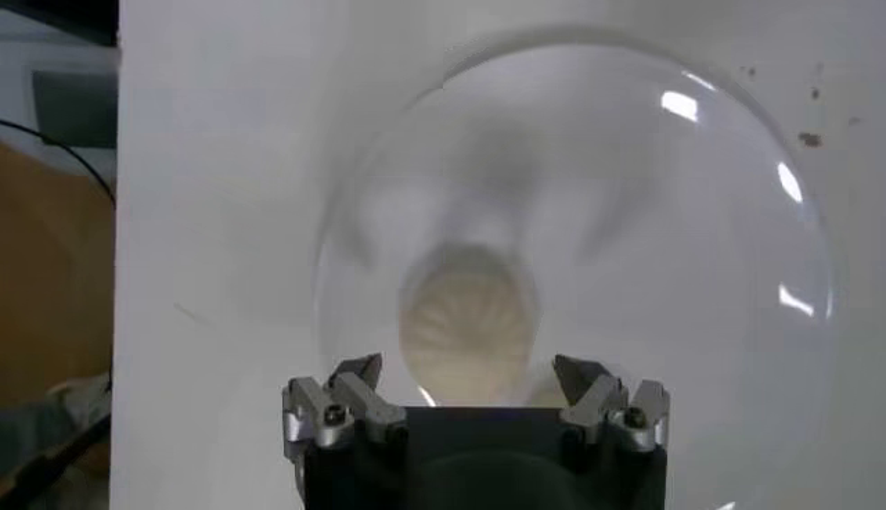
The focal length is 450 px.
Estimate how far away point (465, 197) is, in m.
0.285
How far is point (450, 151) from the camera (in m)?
0.278
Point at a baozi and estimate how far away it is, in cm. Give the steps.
Pixel: (467, 322)
Opposite edges: (399, 324), (535, 324)
Size in the image = 535 - 399 = 136 px
Actual size: about 8.8 cm
Distance from the camera = focal length * actual size / size in the image = 450 * 8.8 / 136 = 29.1 cm
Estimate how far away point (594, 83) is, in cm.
27.3
